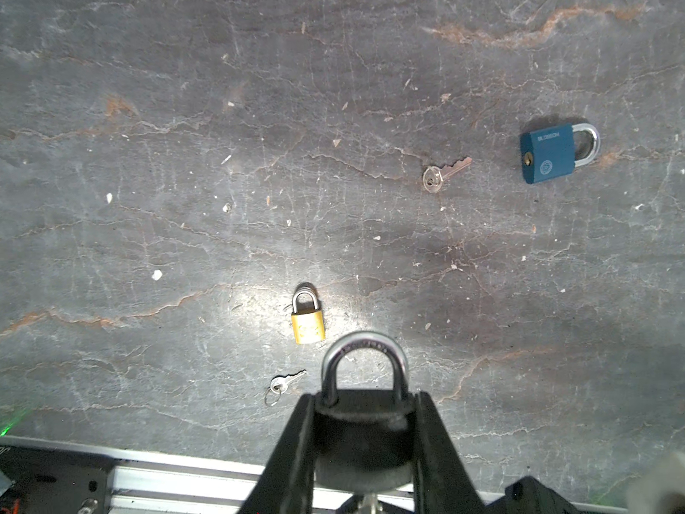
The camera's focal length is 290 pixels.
the key located at (436, 175) depth	9 inches
the blue padlock located at (547, 147) depth	9 inches
the smaller brass padlock located at (308, 322) depth	9 inches
